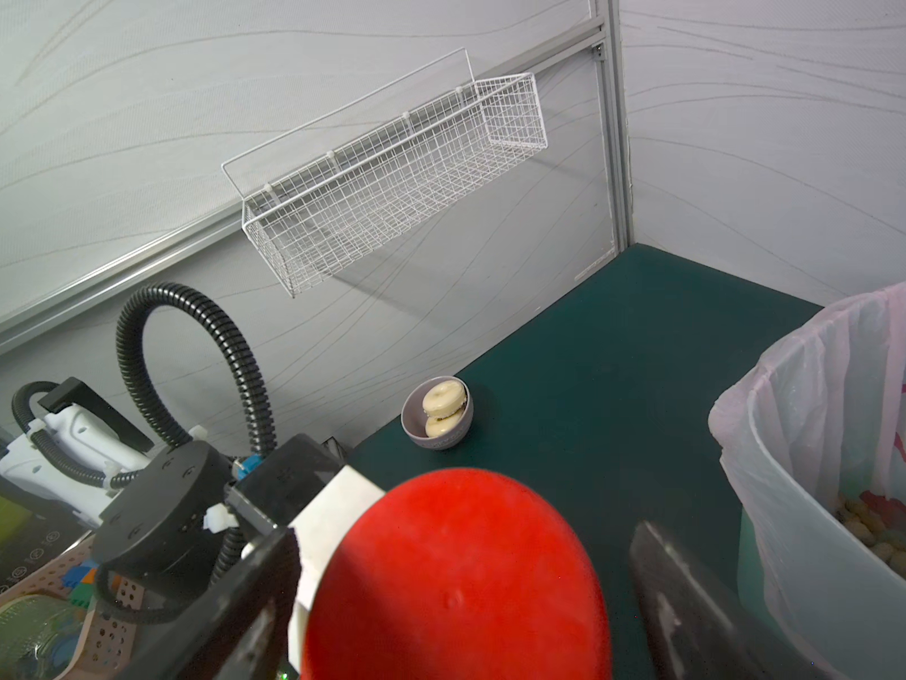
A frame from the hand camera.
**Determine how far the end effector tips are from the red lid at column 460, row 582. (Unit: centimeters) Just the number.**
1.2

